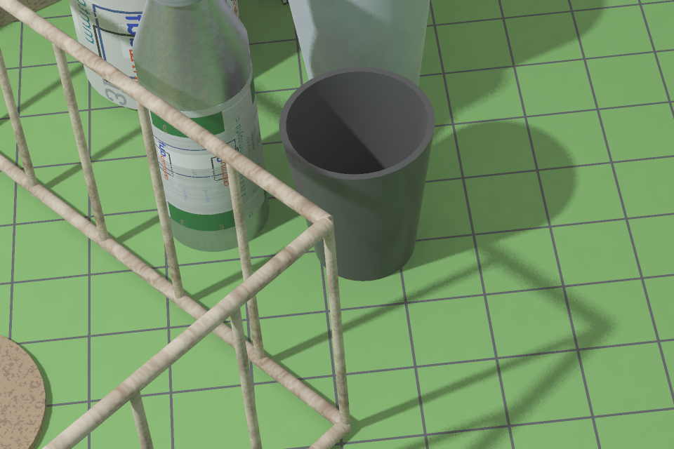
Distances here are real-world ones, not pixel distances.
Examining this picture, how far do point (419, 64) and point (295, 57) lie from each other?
74mm

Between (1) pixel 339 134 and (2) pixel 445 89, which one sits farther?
(2) pixel 445 89

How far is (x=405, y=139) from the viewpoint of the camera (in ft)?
2.592

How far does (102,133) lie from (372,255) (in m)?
0.169

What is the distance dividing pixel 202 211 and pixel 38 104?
0.456 ft

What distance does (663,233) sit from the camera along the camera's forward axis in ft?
2.662

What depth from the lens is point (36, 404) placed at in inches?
30.04

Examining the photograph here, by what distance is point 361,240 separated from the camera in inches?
30.50

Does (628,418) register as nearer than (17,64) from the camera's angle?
Yes

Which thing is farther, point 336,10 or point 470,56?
point 470,56

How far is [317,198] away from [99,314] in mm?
120

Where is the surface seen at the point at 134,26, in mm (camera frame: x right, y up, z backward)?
(-95, 93, -829)

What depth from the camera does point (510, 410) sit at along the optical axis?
2.469 feet

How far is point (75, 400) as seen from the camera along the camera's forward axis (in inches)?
30.24

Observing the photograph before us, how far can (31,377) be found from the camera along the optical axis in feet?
2.534

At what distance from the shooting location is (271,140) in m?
0.863

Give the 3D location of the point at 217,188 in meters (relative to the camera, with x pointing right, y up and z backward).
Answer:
(-0.053, 0.016, -0.786)

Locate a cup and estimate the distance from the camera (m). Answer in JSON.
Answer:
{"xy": [361, 141], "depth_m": 0.803}
